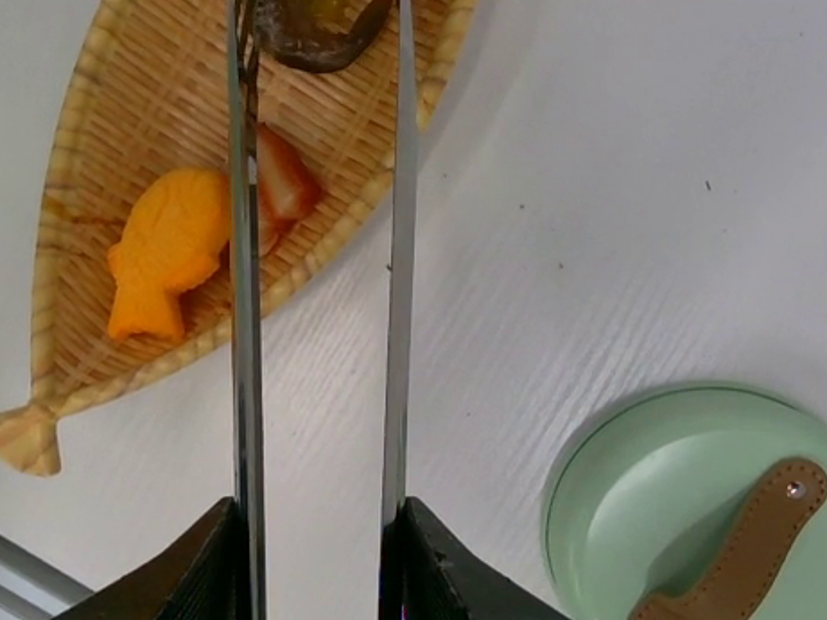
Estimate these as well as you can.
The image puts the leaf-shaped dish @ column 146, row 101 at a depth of 0.237 metres.
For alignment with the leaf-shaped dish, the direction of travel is left.
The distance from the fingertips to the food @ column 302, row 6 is 0.167 metres.
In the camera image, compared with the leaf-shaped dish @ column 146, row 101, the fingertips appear lower.
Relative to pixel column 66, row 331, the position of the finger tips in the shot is lower.
